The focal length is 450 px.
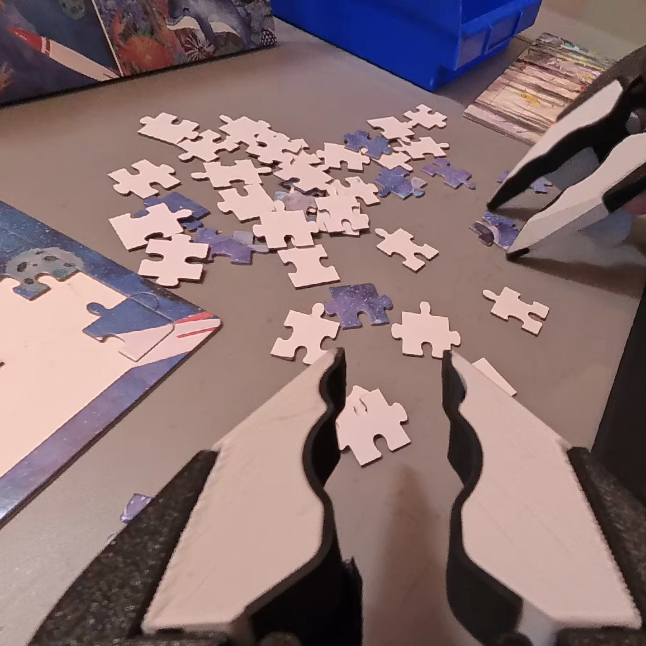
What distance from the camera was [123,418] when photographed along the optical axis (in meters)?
0.208

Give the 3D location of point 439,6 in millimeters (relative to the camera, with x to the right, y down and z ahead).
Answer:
(103, -249, 403)

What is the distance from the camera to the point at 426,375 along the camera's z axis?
0.748ft

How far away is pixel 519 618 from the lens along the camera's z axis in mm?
55

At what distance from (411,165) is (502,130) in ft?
0.385

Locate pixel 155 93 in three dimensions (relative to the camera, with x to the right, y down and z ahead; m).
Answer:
(-0.114, -0.161, 0.397)

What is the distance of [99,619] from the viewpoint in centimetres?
6.2

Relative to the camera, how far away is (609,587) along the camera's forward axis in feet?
0.177

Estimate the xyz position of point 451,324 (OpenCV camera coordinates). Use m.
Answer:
(0.077, 0.003, 0.253)

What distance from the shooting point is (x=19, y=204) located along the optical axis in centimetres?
29.8

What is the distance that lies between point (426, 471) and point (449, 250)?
0.162 metres

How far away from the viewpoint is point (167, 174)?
12.83 inches

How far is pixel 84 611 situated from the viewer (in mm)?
64

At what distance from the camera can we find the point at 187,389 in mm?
218
